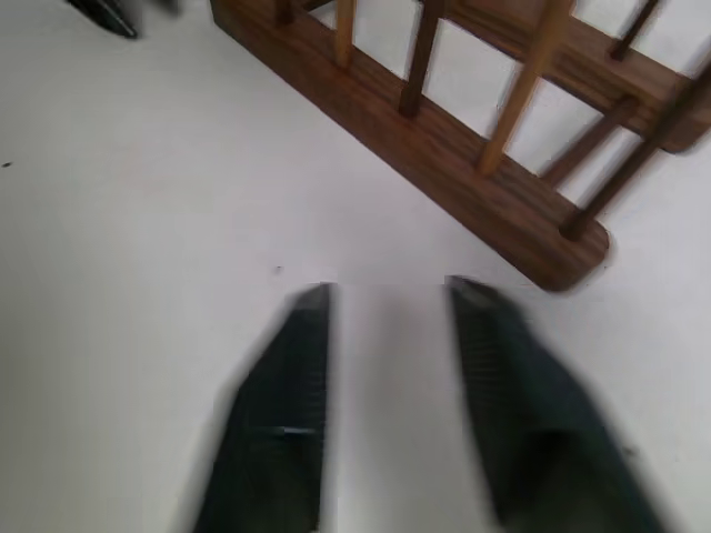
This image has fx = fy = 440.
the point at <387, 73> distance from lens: 182 millimetres
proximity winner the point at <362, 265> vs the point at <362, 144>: The point at <362, 265>
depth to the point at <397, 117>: 170 millimetres
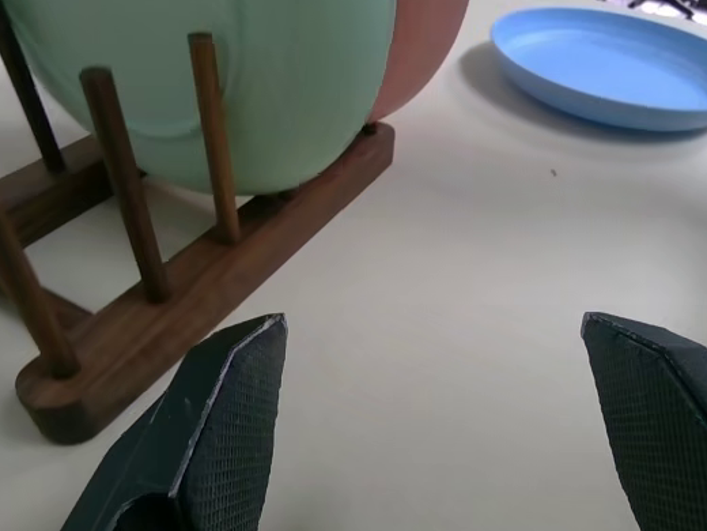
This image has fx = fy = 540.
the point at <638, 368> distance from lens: 80 millimetres
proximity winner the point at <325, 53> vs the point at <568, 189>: The point at <325, 53>
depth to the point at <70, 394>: 158 millimetres
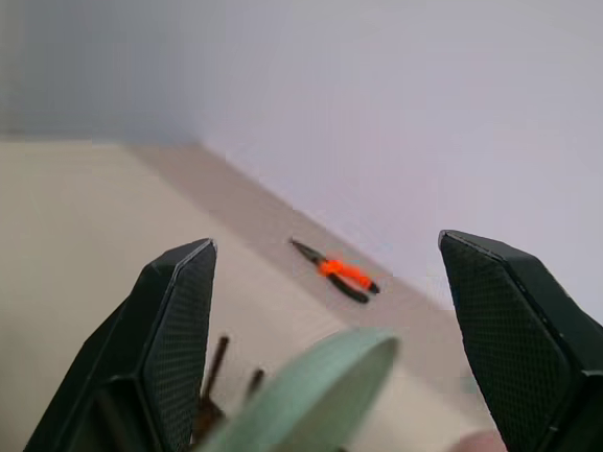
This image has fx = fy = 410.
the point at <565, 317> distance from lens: 65 millimetres
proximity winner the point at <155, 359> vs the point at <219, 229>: The point at <155, 359>
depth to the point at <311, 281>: 546 millimetres
